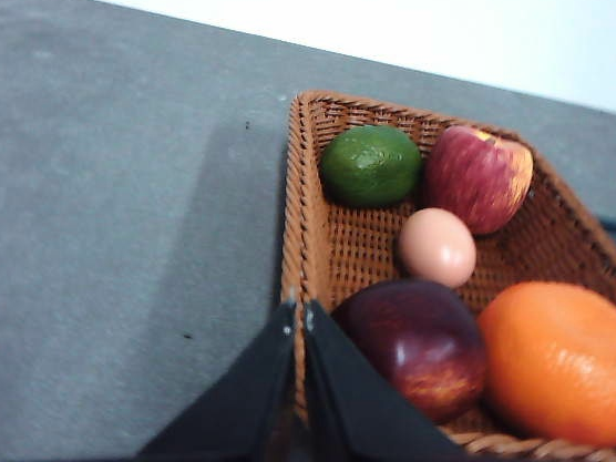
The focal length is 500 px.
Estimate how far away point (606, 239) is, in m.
0.302
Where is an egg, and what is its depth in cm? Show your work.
Location: (437, 246)
Endpoints: (400, 234), (476, 257)
Apparent size = √((476 - 400)² + (257 - 234)²) = 79 px
Physical size ≈ 4.6 cm
Distance from the camera = focal length × physical size / apparent size = 500 × 4.6 / 79 = 29.1 cm
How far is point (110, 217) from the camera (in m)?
0.316
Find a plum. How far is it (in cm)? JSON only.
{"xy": [419, 344], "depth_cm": 19.3}
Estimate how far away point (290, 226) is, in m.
0.242
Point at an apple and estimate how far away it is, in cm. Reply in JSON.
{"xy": [476, 178], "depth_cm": 32.9}
